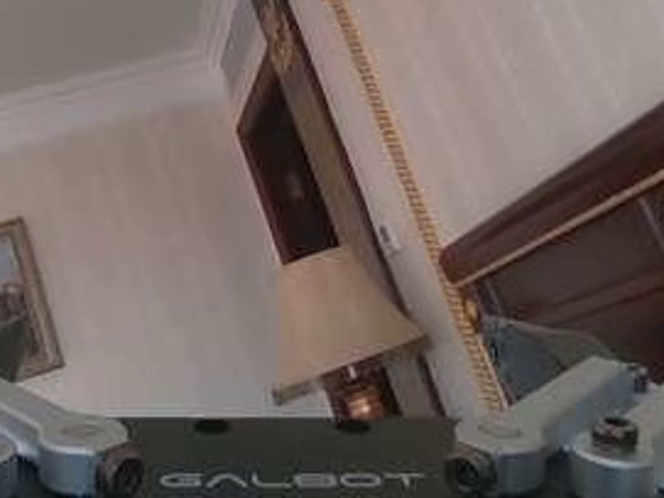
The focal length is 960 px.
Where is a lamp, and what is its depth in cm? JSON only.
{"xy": [339, 322], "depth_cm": 242.2}
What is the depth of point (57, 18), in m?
3.502
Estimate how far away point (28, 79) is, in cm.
389.9
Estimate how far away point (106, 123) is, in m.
4.046
